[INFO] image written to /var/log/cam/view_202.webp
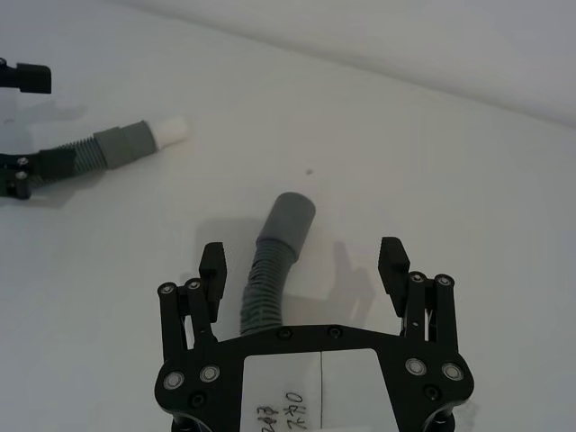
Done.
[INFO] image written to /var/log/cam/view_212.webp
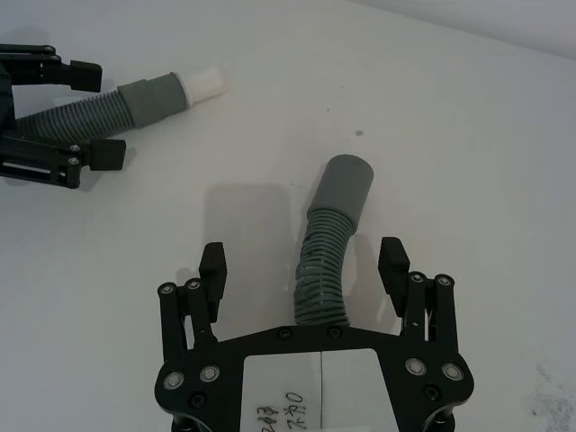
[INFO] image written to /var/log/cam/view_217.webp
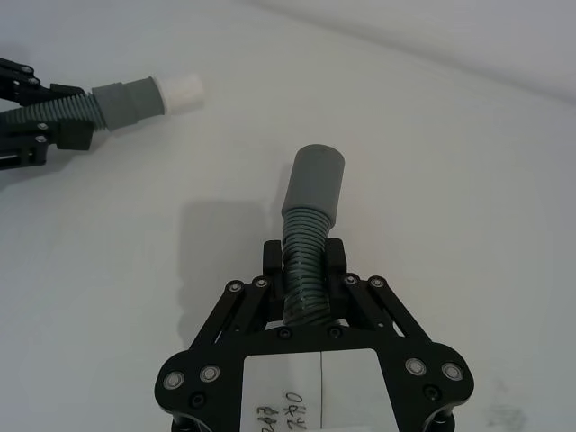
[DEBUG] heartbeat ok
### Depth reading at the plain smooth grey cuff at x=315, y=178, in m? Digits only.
0.172

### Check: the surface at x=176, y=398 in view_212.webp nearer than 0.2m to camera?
yes

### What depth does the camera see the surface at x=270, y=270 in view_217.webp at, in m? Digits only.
0.155

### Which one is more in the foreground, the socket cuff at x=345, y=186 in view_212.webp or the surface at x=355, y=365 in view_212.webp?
surface at x=355, y=365 in view_212.webp

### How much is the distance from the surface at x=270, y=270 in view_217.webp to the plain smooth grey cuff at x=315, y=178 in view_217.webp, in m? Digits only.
0.050

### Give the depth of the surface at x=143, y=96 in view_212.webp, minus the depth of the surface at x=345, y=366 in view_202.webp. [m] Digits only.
0.097

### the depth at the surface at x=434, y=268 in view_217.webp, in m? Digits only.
0.184

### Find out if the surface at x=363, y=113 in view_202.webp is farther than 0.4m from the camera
no

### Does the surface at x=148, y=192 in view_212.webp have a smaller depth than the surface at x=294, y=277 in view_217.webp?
no

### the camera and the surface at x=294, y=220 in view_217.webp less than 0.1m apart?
no

